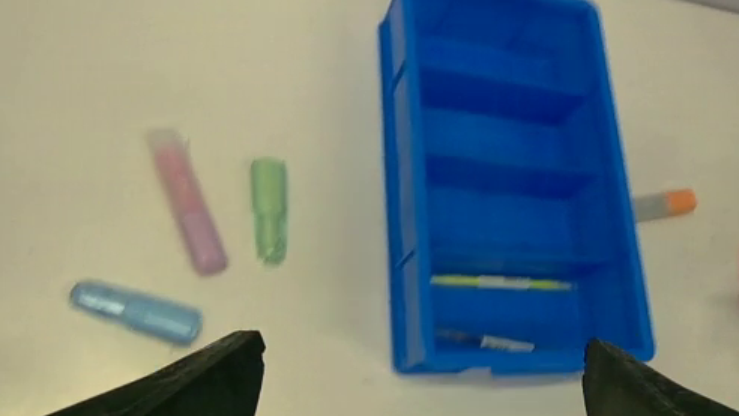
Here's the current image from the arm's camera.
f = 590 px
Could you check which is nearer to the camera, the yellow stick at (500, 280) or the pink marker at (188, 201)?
The pink marker.

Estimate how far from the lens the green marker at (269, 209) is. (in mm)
460mm.

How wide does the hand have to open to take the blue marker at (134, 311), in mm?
27mm.

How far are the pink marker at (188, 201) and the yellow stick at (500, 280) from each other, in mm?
260mm.

